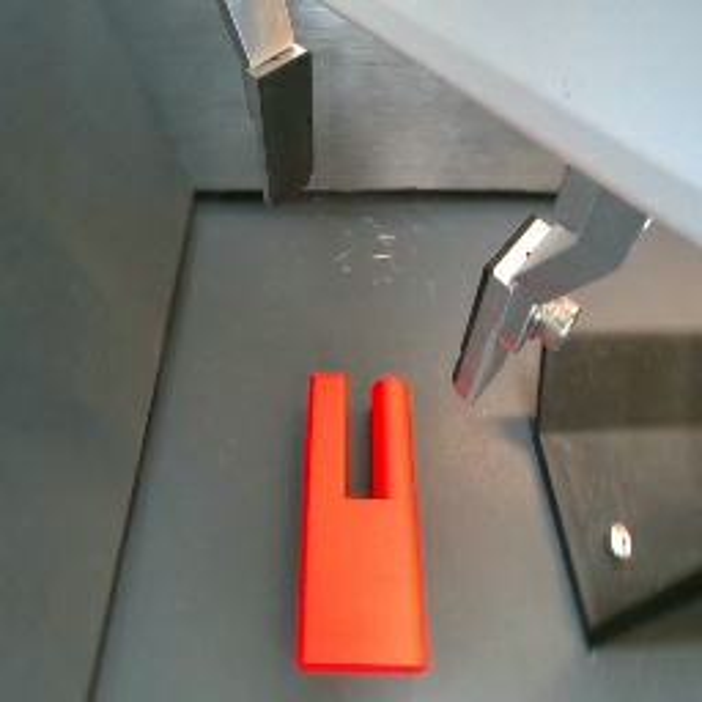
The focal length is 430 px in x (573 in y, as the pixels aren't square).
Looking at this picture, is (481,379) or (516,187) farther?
(516,187)

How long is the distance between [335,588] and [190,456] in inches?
3.67

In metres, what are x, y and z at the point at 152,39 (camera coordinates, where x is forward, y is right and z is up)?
(0.286, -0.128, 0.158)

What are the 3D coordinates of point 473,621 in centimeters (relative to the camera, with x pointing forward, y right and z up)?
(19.0, 5.8, -8.9)

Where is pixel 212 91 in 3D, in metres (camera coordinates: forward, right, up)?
(0.292, -0.089, 0.135)

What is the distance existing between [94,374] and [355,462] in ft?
0.429

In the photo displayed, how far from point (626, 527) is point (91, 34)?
0.365 metres

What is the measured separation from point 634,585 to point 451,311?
0.142 m

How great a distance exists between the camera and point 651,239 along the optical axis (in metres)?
0.310

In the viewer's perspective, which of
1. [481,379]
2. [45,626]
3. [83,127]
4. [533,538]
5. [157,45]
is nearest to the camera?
[481,379]

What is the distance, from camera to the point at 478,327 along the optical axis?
0.382ft

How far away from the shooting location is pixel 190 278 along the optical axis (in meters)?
0.275

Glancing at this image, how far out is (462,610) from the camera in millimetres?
192

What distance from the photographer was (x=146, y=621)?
7.27 inches

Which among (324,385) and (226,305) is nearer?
(324,385)

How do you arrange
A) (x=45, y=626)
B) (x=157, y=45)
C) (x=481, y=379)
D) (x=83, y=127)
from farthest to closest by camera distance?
(x=157, y=45) > (x=83, y=127) > (x=45, y=626) > (x=481, y=379)

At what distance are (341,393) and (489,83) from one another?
0.514ft

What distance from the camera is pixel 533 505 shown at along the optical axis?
21.5cm

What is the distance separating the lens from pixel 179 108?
0.959ft

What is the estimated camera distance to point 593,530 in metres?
0.204

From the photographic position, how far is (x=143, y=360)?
0.746 feet

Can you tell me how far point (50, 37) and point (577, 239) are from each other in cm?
28.3
